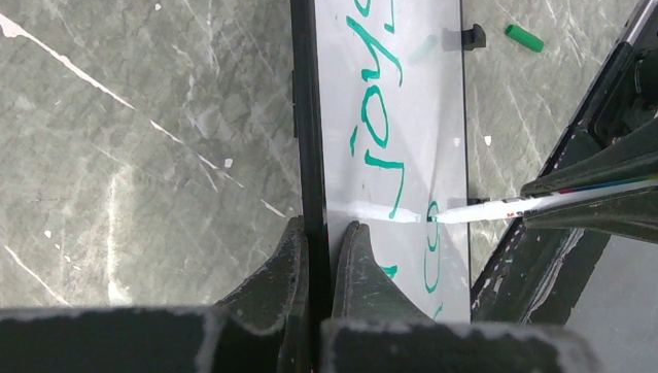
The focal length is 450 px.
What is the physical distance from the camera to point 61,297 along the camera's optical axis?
312 millimetres

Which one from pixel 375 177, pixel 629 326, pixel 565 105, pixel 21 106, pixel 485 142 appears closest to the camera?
pixel 375 177

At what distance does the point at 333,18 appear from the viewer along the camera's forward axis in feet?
0.43

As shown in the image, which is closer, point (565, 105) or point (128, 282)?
point (128, 282)

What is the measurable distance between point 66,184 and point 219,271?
0.12 meters

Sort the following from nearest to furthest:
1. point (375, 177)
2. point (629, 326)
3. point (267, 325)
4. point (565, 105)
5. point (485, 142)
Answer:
point (267, 325) < point (375, 177) < point (485, 142) < point (565, 105) < point (629, 326)

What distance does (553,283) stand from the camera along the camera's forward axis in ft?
1.49

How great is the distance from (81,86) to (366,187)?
0.812 ft

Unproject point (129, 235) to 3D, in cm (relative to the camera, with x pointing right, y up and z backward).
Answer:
(-14.1, -3.5, -32.3)

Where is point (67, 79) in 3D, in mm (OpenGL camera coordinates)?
(-175, 72, -305)

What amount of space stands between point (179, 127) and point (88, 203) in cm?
8.1

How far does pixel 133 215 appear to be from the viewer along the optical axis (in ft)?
1.06

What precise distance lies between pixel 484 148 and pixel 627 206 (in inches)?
9.61

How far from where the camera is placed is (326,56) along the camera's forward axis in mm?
126

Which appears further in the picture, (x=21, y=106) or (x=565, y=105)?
(x=565, y=105)

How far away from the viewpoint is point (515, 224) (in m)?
0.44

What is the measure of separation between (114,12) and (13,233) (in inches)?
6.37

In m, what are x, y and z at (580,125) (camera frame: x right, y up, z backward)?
(0.269, 0.065, -0.457)

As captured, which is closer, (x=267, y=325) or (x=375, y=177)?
(x=267, y=325)

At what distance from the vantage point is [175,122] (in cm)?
32.8

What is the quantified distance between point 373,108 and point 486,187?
0.980ft

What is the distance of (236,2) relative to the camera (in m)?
0.34

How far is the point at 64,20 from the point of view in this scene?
30.2cm
